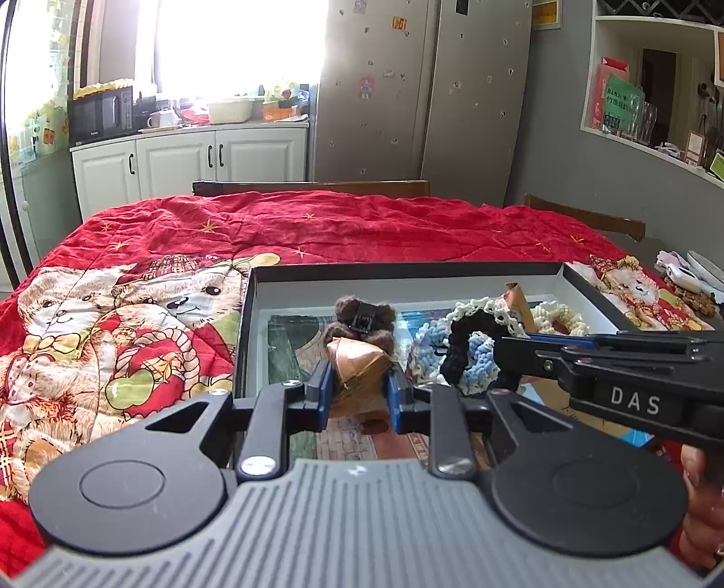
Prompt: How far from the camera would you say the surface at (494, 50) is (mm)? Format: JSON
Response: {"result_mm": 1092}

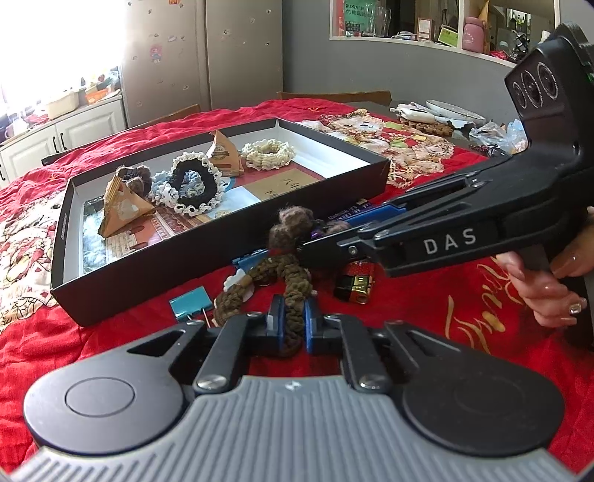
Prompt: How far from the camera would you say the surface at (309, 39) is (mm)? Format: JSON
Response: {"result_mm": 1247}

